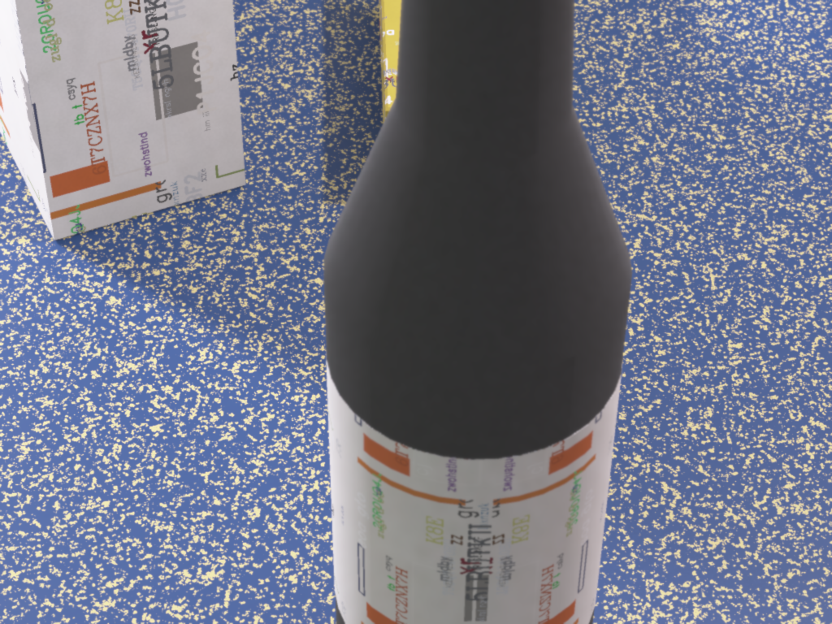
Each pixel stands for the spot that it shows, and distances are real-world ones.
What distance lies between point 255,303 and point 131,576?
10.4cm

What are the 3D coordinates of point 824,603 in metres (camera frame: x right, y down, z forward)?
(0.103, 0.073, 0.497)

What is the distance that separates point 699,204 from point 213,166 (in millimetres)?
149

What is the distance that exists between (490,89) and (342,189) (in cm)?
27.9

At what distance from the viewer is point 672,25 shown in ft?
2.208

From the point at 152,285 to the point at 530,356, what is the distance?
239mm

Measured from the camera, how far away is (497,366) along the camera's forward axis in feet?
1.184

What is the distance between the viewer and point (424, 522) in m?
0.393

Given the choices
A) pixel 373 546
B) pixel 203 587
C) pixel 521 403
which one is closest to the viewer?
pixel 521 403

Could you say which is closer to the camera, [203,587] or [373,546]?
[373,546]

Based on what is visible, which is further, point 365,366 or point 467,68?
point 365,366

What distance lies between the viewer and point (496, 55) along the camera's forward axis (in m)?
0.329

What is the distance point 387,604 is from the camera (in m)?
0.418

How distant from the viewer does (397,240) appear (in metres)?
0.356

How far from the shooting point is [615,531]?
51.3cm

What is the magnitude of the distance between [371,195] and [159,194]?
0.811 feet

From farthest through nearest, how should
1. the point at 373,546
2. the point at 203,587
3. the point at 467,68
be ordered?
the point at 203,587
the point at 373,546
the point at 467,68

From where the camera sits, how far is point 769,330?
0.567m

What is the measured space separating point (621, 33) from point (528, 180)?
334mm

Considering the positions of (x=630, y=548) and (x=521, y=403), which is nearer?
(x=521, y=403)

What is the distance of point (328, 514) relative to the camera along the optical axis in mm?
517

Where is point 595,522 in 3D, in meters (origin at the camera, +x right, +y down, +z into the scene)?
(0.038, 0.044, 0.415)

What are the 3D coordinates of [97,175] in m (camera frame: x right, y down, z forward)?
(-0.094, -0.040, 0.582)
